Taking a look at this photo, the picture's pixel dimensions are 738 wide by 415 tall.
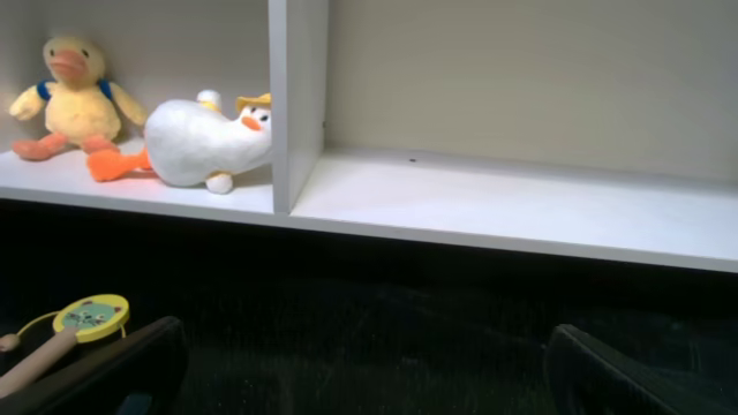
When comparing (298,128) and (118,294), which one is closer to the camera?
(298,128)

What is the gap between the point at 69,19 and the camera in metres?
0.400

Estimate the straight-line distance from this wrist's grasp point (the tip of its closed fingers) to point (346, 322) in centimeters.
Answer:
24.4

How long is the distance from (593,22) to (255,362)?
46.0cm

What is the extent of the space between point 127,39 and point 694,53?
0.607 meters

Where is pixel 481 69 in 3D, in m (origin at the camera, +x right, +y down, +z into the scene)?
(0.127, -0.157, 0.418)

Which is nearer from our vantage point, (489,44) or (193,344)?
(193,344)

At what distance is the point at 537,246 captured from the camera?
31.1 centimetres

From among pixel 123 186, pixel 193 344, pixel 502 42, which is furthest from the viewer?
pixel 502 42

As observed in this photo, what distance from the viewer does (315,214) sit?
1.029 ft

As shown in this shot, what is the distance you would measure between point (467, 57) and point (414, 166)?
0.132 m

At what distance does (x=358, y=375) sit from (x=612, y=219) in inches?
10.70

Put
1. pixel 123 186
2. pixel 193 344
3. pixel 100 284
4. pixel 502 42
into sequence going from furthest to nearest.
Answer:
pixel 502 42 → pixel 100 284 → pixel 123 186 → pixel 193 344

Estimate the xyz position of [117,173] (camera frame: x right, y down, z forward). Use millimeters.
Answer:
(-224, -34, 336)

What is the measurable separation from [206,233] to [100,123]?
0.156 metres

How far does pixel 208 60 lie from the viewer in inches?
16.30

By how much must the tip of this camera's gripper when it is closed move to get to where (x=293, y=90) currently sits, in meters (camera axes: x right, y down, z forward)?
(-0.055, -0.120, 0.181)

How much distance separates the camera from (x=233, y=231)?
0.454 m

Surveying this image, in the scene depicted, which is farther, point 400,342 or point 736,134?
point 736,134

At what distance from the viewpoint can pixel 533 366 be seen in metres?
0.304

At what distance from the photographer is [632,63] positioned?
406 mm

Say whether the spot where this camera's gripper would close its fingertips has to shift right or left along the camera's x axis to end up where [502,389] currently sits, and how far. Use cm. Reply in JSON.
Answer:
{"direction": "right", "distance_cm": 10.2}

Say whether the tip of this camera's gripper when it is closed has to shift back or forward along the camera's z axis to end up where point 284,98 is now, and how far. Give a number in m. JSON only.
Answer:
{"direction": "forward", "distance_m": 0.166}

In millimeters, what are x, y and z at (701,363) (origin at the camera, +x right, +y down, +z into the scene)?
(284, 129, 318)

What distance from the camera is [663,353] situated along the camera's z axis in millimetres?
326

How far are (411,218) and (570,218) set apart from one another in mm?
152

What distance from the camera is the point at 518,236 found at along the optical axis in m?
0.309
